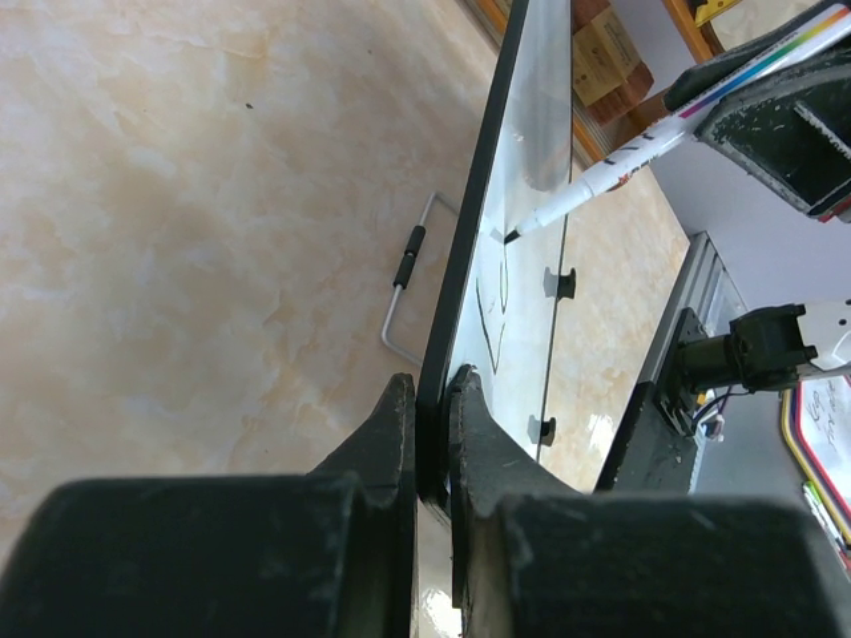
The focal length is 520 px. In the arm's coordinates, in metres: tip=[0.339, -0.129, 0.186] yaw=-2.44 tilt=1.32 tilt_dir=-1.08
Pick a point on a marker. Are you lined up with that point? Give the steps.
Marker: at (829, 27)
Going straight down, the gripper lands at: (234, 450)
Offset right in the picture ≈ 0.079 m
Offset up in the picture ≈ 0.107 m
Picture right, in the arm's axes = (cos(yaw), sin(yaw)) = (cos(-2.44), sin(-2.44)) = (-0.764, -0.645)
Picture up, in the arm's axes = (-sin(yaw), cos(yaw)) = (0.645, -0.764)
Move = offset right × picture right + offset up × picture up = 0.079 × (-0.764, -0.645) + 0.107 × (0.645, -0.764) = (0.009, -0.133) m
New position = tip + move = (0.339, -0.129) + (0.009, -0.133) = (0.348, -0.262) m
Distance to move = √(0.009² + (-0.133)²) = 0.133 m
Lined up (within 0.02 m)? 0.133 ≥ 0.02, so no
